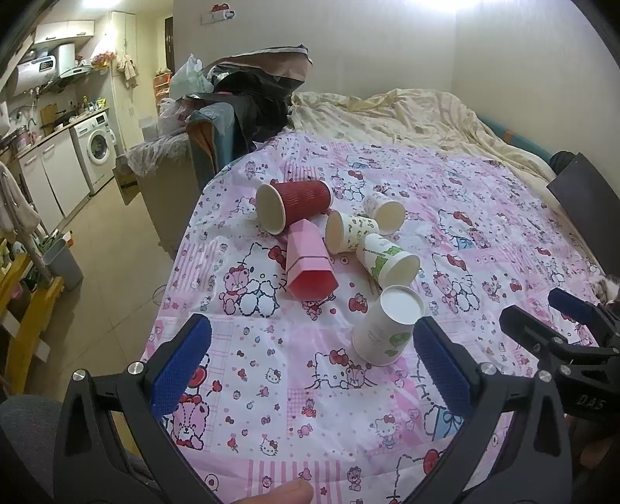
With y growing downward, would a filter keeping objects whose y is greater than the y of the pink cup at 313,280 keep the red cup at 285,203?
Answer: no
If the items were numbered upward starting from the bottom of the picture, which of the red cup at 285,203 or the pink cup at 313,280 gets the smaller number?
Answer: the pink cup
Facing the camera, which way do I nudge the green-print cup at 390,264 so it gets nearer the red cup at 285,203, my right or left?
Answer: right
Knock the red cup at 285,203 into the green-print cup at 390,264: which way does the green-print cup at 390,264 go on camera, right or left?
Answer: right
